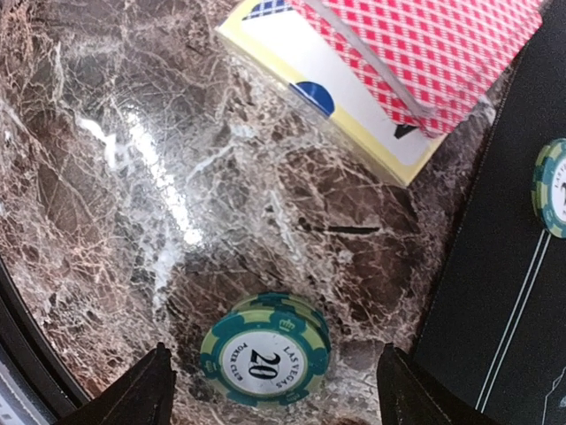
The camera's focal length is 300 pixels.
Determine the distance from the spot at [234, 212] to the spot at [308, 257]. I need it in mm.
27

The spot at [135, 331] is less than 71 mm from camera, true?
No.

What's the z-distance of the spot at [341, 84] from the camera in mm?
69

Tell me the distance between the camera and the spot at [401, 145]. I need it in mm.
71

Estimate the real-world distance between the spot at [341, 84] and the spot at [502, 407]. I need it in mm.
178

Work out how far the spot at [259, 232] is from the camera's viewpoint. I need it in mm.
96

